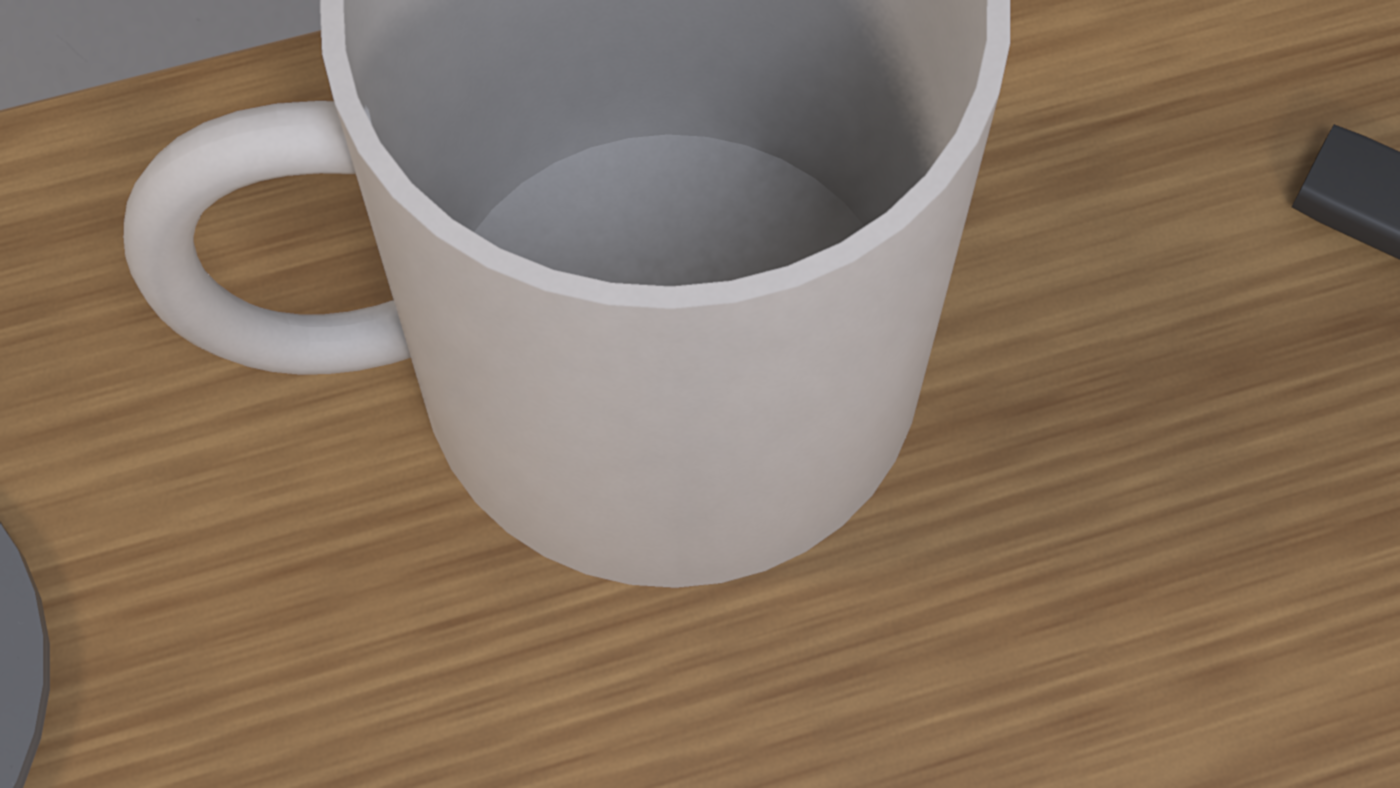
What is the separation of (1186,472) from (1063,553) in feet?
0.09

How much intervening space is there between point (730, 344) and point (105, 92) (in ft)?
0.59

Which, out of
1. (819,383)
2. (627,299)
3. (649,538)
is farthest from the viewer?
(649,538)

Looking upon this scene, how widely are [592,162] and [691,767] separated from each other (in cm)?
11.4

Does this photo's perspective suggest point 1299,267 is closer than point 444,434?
No

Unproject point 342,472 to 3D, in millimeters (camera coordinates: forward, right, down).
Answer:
(359, -63, 14)

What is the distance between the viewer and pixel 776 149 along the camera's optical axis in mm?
377

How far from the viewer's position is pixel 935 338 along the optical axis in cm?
37.0

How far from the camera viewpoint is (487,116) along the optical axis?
1.143 feet

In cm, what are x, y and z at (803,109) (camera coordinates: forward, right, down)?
(36.0, 1.8, -5.0)

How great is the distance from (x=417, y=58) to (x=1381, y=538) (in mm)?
184

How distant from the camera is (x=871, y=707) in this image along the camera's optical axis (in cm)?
34.2

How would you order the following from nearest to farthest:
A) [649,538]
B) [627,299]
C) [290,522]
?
[627,299] → [649,538] → [290,522]

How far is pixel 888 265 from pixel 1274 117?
6.19 inches

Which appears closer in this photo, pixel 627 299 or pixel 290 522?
pixel 627 299

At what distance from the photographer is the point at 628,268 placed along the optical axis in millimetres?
370

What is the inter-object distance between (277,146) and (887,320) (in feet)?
0.28

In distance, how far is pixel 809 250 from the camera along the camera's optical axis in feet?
1.22

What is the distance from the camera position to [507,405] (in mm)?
293

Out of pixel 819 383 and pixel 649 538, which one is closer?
pixel 819 383

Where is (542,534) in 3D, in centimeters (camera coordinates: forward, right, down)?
(34.1, -2.6, 2.4)

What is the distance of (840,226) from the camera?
0.37 metres

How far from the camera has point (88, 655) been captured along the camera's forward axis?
0.34m
